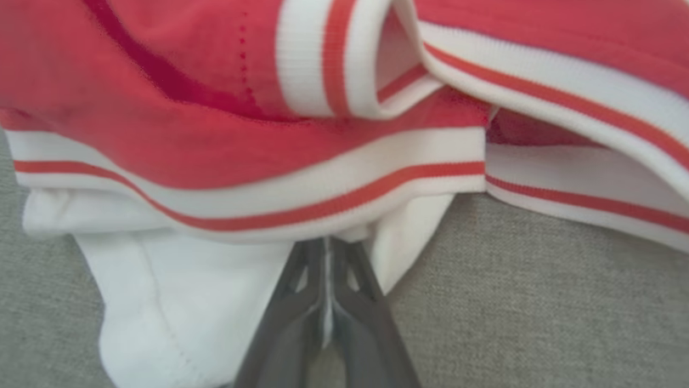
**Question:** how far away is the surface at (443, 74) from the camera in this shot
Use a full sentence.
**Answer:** Measured from the camera, the surface at (443, 74) is 9.1 centimetres away.

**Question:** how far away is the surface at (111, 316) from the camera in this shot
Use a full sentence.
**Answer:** Measured from the camera, the surface at (111, 316) is 11.7 centimetres away.

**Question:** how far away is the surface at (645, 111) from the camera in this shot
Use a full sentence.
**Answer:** Measured from the camera, the surface at (645, 111) is 8.3 centimetres away.

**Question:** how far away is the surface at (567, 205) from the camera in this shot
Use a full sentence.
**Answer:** Measured from the camera, the surface at (567, 205) is 11.6 centimetres away.

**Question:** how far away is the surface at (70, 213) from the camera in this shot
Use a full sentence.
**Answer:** Measured from the camera, the surface at (70, 213) is 12.5 centimetres away.

